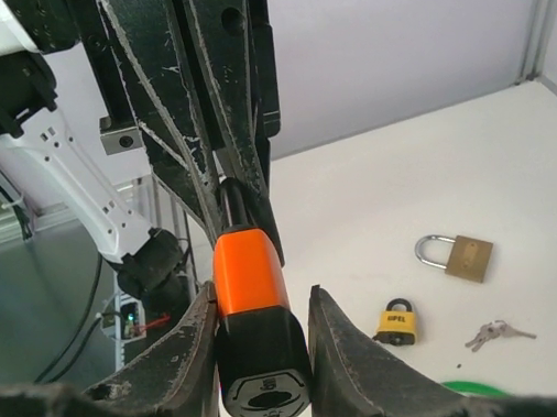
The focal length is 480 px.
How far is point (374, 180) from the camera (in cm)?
80.1
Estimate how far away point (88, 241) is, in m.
0.838
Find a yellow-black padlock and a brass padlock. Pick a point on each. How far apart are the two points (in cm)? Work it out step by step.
Yellow-black padlock: pixel (395, 333), depth ~ 59.1 cm
Brass padlock: pixel (467, 265), depth ~ 64.6 cm
Difference across the image ~ 13.9 cm
Depth difference = 64.6 - 59.1 = 5.5 cm
Distance = sqrt(difference across the image**2 + depth difference**2) = sqrt(13.9**2 + 5.5**2) = 14.9 cm
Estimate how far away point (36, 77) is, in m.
0.474
